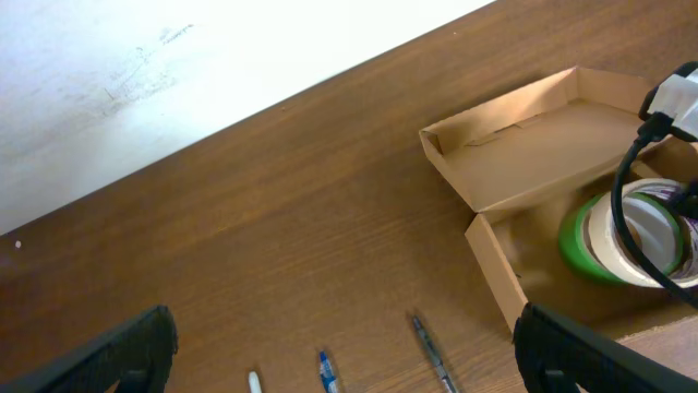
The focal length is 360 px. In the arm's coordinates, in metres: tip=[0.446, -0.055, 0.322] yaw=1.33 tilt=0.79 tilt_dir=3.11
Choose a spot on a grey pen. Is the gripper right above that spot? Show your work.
Grey pen: pixel (432, 353)
Where the gripper would land: (407, 314)
Offset right in the picture ~ 0.025 m
Offset up in the picture ~ -0.040 m
Picture right, in the arm's axes = (cos(yaw), sin(yaw)) = (cos(1.33), sin(1.33)) = (0.238, 0.971)
Picture up, in the arm's axes = (-sin(yaw), cos(yaw)) = (-0.971, 0.238)
Move = offset right * picture right + offset up * picture up = 0.025 * (0.238, 0.971) + (-0.040) * (-0.971, 0.238) = (0.045, 0.015) m
Target = tip + move = (0.446, -0.055) + (0.045, 0.015) = (0.491, -0.040) m
Length of the move = sqrt(0.045**2 + 0.015**2) = 0.047 m
Lined up (within 0.02 m)? 0.047 >= 0.02, so no
